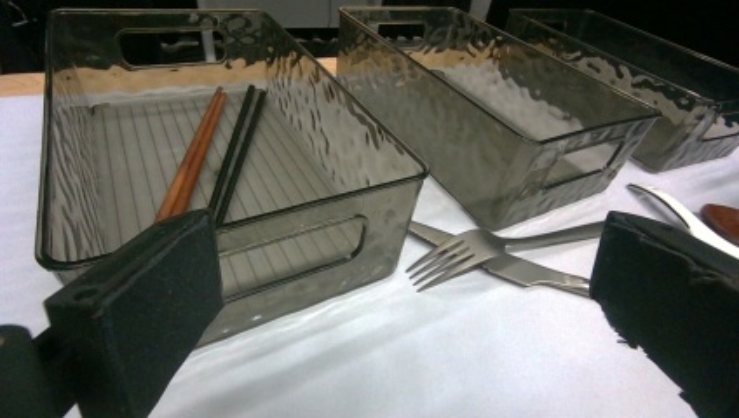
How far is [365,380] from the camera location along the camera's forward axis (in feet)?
0.59

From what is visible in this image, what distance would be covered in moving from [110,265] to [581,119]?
0.38 metres

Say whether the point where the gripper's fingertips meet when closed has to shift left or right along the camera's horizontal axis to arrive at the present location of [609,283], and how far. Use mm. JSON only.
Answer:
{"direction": "right", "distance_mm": 42}

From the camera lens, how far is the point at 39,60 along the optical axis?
1.29 meters

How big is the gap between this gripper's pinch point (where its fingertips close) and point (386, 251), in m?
0.10

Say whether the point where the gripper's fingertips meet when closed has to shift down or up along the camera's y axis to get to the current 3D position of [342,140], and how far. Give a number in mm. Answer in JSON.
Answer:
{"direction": "up", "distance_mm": 55}

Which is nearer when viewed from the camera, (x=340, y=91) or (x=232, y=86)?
(x=340, y=91)

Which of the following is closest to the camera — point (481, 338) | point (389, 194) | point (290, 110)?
point (389, 194)

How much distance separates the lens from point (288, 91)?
1.065ft

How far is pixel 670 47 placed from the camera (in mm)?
456

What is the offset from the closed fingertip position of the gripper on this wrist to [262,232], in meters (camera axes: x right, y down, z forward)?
(-0.052, 0.001, 0.036)

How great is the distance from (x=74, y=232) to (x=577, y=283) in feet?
0.90

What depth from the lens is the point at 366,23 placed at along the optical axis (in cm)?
39.5

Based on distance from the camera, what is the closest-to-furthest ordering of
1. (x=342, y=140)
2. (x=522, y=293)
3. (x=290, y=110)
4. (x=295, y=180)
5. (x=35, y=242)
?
1. (x=35, y=242)
2. (x=522, y=293)
3. (x=342, y=140)
4. (x=295, y=180)
5. (x=290, y=110)

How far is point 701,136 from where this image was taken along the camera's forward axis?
0.36 meters

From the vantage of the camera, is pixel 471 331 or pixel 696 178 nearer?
pixel 471 331

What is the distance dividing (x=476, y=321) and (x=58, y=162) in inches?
8.64

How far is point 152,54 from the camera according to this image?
58.33 inches

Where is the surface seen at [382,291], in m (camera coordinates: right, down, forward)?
(0.007, 0.048, 0.221)

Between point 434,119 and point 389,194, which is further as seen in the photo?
point 434,119

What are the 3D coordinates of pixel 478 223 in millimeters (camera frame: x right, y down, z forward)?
(79, 10, 277)

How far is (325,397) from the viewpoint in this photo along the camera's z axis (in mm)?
173

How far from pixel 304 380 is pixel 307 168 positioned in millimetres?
163

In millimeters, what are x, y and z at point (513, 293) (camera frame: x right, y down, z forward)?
(88, 52, 233)

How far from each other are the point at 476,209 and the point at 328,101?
0.428 feet

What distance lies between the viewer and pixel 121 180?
0.26m

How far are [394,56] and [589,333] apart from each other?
0.24 metres
